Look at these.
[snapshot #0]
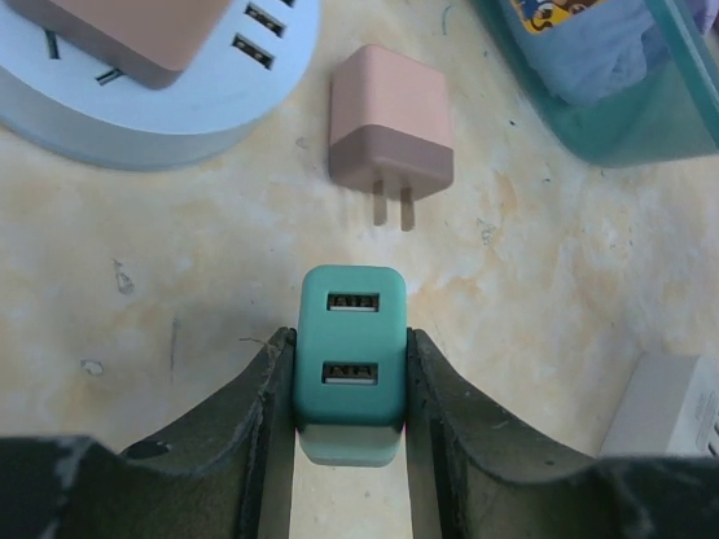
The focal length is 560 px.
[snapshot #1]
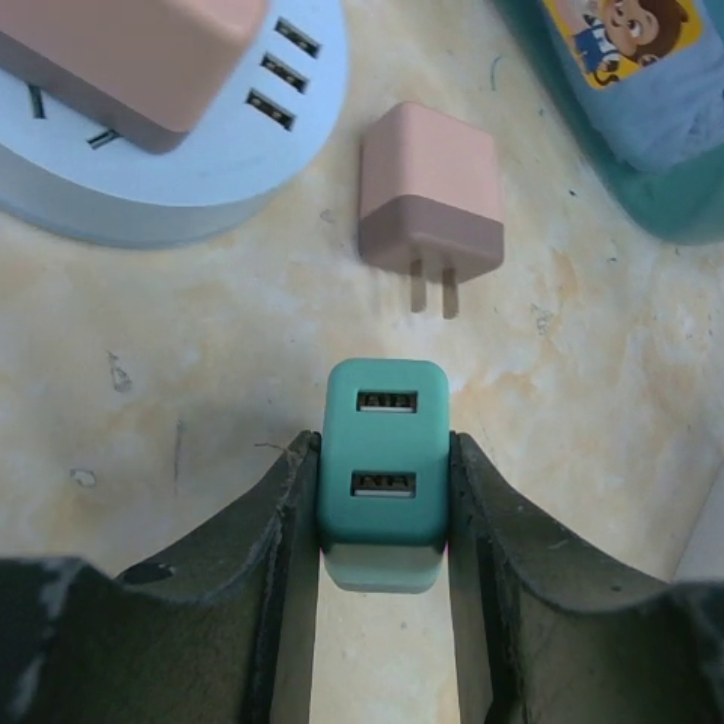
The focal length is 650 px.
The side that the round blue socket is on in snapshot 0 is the left.
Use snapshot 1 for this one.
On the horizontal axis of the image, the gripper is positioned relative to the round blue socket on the right.
